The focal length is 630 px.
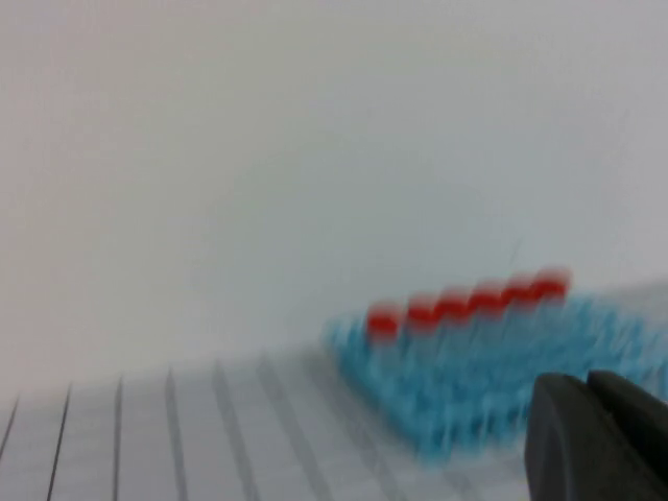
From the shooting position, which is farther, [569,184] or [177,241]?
[569,184]

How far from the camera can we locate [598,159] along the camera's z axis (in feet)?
2.435

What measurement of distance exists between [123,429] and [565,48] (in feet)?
1.941

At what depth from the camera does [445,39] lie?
647 mm

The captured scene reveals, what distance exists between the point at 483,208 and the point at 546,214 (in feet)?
0.275

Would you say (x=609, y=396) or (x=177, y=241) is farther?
(x=177, y=241)

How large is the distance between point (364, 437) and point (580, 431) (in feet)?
1.524

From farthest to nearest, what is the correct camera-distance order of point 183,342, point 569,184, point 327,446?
1. point 569,184
2. point 183,342
3. point 327,446

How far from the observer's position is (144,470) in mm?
513

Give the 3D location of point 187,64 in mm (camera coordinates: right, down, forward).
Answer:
(-134, -175, 579)

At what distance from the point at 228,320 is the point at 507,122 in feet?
1.210

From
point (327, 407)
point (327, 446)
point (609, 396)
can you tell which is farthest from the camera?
point (327, 407)

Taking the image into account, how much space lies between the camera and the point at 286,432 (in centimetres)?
55.2

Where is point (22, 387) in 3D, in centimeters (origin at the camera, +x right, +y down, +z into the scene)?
(-30.6, 12.8, 62.8)

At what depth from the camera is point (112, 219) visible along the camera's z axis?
599mm

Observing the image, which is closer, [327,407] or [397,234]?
[327,407]

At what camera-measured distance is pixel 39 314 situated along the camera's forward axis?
60.8 cm

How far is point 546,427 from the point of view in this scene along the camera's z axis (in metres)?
0.103

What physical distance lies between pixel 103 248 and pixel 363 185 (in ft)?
0.868

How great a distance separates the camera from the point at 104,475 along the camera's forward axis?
0.511 meters

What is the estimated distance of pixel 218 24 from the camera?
0.579 meters

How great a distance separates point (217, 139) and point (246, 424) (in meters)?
0.266

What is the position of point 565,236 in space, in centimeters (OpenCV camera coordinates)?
(27.3, -2.5, 75.9)
